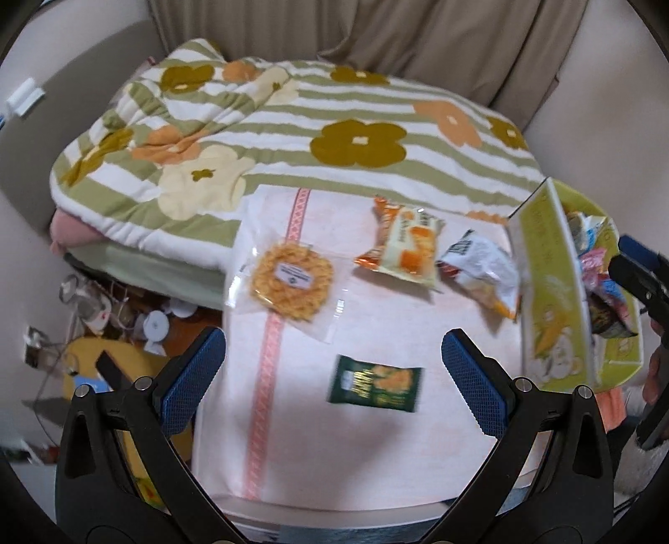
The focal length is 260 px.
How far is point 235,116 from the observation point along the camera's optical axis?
707mm

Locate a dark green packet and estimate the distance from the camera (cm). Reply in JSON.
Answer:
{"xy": [373, 384], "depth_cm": 24.9}

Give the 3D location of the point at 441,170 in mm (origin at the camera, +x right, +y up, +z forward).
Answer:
(290, 237, 639)

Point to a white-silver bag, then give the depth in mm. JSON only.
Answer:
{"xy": [485, 268], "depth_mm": 271}

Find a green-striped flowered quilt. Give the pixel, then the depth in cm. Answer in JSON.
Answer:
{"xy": [293, 138], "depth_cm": 68.7}

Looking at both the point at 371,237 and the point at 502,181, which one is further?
the point at 502,181

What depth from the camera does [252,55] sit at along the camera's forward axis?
1028 mm

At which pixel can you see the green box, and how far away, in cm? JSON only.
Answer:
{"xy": [548, 289], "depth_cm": 25.2}

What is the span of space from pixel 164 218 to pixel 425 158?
26.56 inches

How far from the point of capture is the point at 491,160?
2.492 feet

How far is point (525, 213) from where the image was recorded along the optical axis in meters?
0.33

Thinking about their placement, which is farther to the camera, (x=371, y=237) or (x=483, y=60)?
(x=483, y=60)

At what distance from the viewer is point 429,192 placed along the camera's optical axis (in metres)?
0.59

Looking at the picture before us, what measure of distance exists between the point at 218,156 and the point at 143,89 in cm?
46.4

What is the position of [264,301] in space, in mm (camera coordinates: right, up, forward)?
(-76, -47, 267)

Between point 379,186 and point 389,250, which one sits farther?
point 379,186

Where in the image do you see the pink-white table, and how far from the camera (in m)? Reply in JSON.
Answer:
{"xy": [376, 460], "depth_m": 0.210}

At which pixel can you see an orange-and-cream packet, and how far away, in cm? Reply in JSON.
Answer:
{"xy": [404, 247], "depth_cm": 27.7}

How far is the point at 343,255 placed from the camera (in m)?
0.32

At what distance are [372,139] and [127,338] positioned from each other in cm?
113.3

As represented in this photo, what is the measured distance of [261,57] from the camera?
105.0cm

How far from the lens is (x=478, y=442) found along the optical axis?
221 mm

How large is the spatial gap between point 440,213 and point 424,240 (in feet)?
0.42
